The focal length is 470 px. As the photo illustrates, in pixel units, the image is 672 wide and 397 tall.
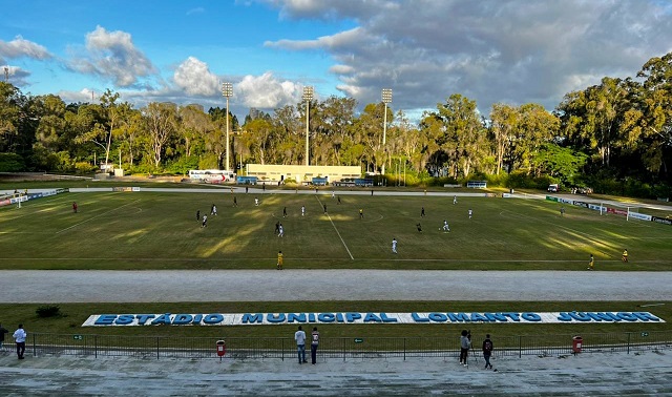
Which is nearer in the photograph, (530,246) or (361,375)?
(361,375)

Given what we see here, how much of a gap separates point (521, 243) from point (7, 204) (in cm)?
6647

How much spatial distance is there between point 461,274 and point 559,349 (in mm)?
13582

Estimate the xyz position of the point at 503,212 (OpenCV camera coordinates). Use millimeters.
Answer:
(24525, 2076, 68500)

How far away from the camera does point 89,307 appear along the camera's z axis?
81.9 ft

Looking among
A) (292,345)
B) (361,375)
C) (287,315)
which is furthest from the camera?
(287,315)

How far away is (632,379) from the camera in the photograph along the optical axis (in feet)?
56.2

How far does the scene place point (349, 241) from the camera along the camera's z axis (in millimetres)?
45062

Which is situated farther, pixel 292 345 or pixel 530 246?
pixel 530 246

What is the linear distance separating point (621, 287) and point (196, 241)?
34.4 m

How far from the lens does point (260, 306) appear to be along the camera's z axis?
25.6 metres

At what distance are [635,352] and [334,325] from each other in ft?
43.4

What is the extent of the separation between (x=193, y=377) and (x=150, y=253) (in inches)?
951

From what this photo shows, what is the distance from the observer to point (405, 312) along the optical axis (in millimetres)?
25047

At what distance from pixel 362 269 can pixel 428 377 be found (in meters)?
17.7

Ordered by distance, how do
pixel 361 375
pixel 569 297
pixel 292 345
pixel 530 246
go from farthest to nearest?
pixel 530 246 → pixel 569 297 → pixel 292 345 → pixel 361 375

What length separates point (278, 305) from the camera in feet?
85.0

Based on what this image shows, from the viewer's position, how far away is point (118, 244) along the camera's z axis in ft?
137

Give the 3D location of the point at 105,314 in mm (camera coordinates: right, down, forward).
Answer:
(-11733, 5906, 23812)

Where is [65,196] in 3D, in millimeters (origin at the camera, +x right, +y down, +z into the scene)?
(-43423, -253, 75125)

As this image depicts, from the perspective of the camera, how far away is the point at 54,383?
52.3 feet

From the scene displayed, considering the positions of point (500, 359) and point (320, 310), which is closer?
point (500, 359)

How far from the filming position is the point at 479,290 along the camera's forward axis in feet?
97.6
